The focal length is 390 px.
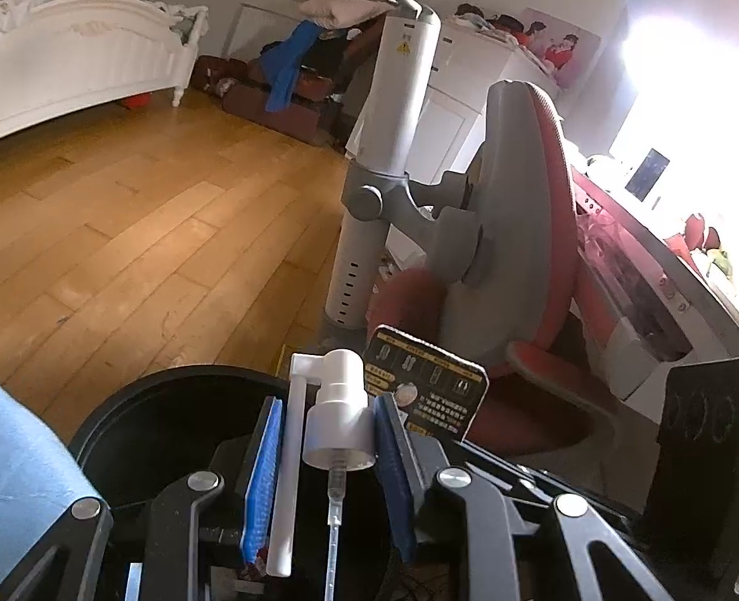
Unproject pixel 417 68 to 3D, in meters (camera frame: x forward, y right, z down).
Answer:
(0.459, 0.073, -0.312)

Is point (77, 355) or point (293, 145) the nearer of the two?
point (77, 355)

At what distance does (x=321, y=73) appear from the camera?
206.9cm

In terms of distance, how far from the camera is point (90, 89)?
1268 mm

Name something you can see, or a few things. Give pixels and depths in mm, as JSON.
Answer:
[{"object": "open black trash bin", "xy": [135, 414], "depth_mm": 281}, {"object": "red chair", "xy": [547, 243], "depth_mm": 380}, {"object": "white spray pump", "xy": [338, 414], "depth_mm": 114}]

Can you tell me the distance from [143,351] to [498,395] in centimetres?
74.9

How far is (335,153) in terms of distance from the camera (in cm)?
244.4

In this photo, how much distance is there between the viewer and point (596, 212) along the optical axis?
1.262ft

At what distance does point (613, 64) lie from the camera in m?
1.609

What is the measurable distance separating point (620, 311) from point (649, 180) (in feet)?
2.326

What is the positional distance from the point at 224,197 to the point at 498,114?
4.047 ft

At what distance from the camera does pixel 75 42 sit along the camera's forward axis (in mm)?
978

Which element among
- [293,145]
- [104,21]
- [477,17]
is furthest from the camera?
[293,145]

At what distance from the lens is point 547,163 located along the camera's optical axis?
1.165ft

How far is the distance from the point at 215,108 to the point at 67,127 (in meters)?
1.115

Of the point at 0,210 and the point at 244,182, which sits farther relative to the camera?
the point at 244,182

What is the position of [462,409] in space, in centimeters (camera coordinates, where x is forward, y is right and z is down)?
(17.1, 4.3, 4.9)

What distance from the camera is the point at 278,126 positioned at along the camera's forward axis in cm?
228.1
